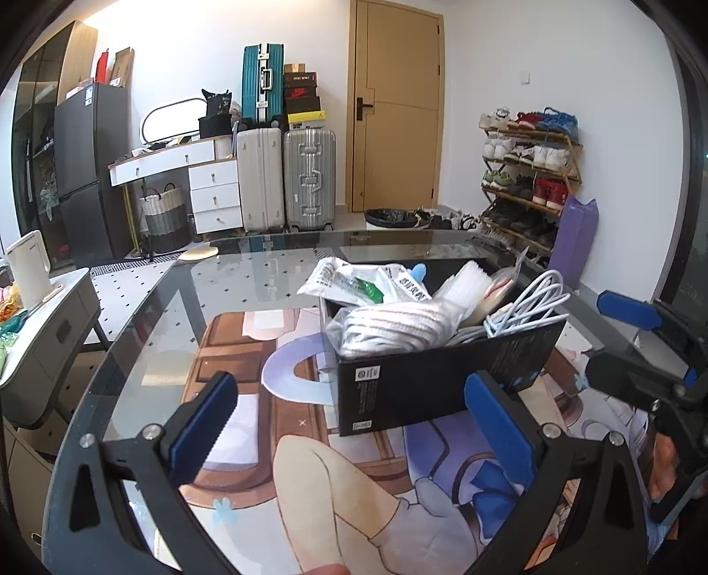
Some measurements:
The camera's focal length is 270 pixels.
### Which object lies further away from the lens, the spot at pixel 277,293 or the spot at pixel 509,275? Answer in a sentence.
Of the spot at pixel 277,293 and the spot at pixel 509,275, the camera is farther from the spot at pixel 277,293.

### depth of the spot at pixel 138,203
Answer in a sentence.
The camera sees the spot at pixel 138,203 at a depth of 5.1 ft.

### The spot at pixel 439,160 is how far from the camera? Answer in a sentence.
Looking through the camera, the spot at pixel 439,160 is about 7.8 ft away.

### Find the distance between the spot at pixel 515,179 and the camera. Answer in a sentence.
The distance from the camera to the spot at pixel 515,179 is 4.8 ft.

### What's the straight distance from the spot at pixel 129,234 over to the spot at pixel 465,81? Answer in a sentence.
Between the spot at pixel 129,234 and the spot at pixel 465,81, the distance is 10.2 ft.

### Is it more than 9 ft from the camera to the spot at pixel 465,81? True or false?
false

